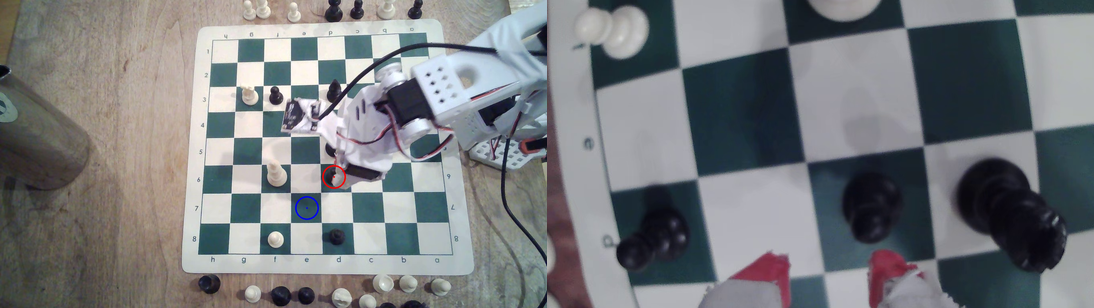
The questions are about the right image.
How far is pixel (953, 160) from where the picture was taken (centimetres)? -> 15.3 cm
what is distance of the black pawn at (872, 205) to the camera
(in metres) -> 0.134 m
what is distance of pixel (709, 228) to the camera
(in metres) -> 0.165 m
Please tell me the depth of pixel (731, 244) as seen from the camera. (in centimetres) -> 16.4 cm
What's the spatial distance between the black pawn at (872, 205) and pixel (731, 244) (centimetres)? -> 5.6 cm
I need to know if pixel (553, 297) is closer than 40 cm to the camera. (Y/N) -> Y
